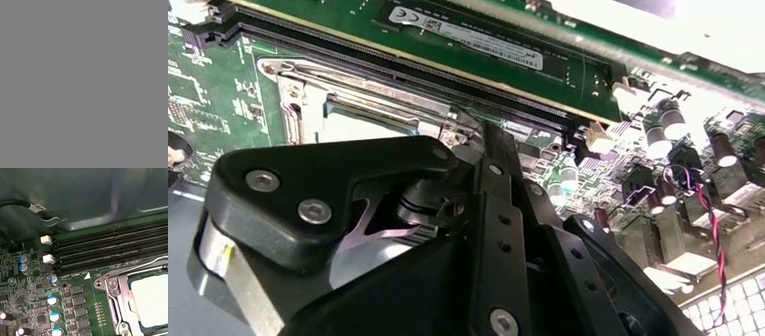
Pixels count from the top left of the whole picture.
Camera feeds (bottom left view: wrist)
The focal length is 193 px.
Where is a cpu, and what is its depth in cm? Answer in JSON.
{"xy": [157, 298], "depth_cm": 17.4}
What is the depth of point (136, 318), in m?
0.170
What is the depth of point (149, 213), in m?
0.210
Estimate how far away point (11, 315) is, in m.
0.175
